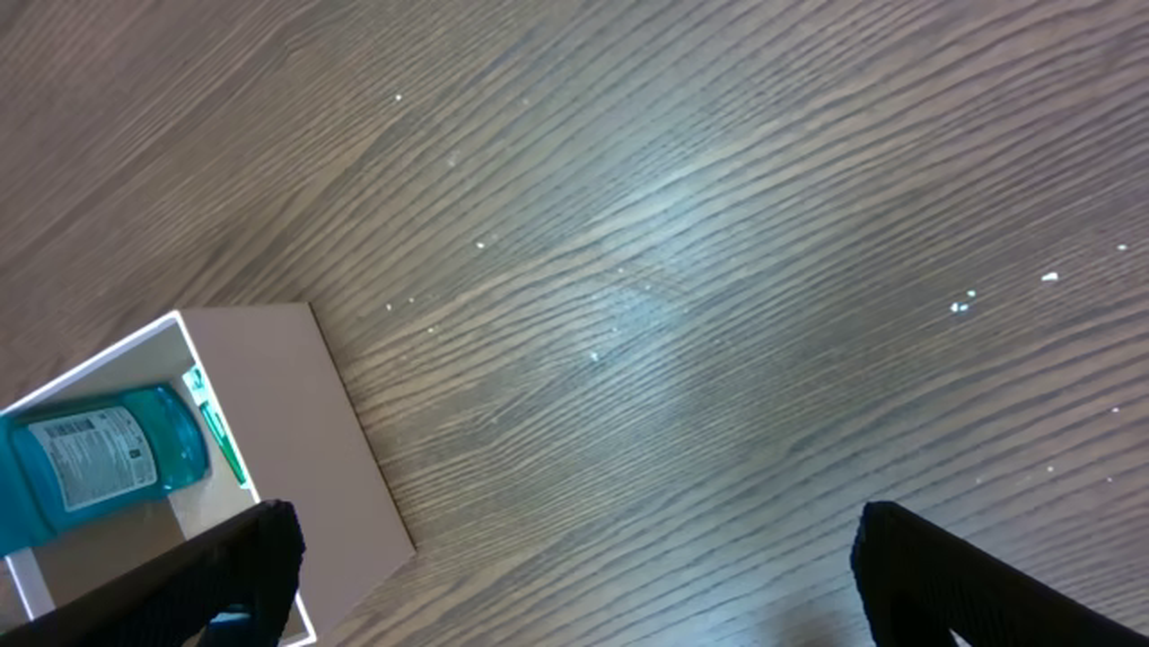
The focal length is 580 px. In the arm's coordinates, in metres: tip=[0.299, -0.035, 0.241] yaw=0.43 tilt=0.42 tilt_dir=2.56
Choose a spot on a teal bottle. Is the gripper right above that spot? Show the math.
Teal bottle: pixel (101, 452)
Going straight down, the gripper lands at: (671, 349)
Error right in the image ~ -0.346 m
Error up in the image ~ -0.069 m
Image right, in the arm's axes = (cos(yaw), sin(yaw)) = (cos(0.43), sin(0.43)) = (0.909, 0.417)
Image up, in the arm's axes = (-sin(yaw), cos(yaw)) = (-0.417, 0.909)
Move = error right * image right + error up * image up = -0.346 * (0.909, 0.417) + (-0.069) * (-0.417, 0.909) = (-0.286, -0.207) m
New position = tip + move = (0.299, -0.035) + (-0.286, -0.207) = (0.013, -0.242) m
Length of the move = sqrt((-0.286)**2 + (-0.207)**2) = 0.353 m
Lined up (within 0.02 m)? 0.353 >= 0.02, so no
